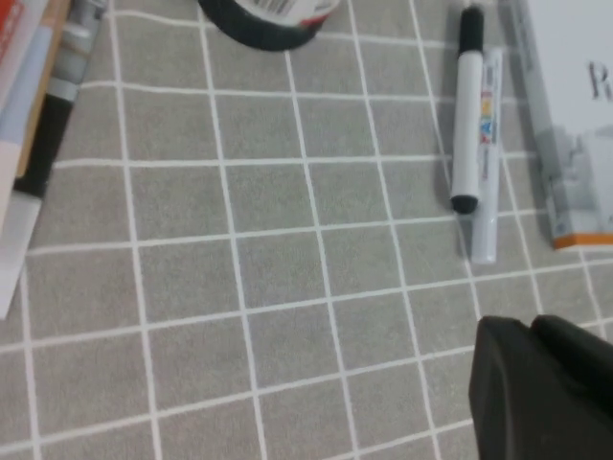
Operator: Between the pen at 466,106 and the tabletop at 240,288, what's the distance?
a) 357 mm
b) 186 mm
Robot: b)
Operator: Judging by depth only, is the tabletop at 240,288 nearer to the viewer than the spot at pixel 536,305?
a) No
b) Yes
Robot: b)
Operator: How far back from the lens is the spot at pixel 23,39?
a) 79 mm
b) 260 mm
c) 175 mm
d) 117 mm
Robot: b)
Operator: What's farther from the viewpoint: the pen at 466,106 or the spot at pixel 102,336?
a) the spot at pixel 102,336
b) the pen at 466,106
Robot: b)
